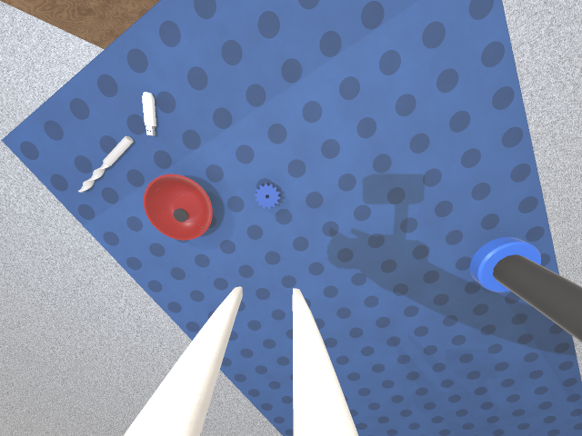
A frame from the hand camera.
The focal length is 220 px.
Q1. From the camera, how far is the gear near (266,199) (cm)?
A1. 30.8

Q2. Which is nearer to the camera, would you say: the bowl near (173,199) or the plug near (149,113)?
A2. plug

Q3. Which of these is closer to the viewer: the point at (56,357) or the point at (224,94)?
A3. point at (224,94)

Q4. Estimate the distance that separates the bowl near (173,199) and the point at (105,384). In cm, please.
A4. 257.1

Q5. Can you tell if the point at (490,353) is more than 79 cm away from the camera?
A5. No

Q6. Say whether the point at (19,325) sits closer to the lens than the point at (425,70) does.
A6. No

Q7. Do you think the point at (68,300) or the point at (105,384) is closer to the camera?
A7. point at (68,300)

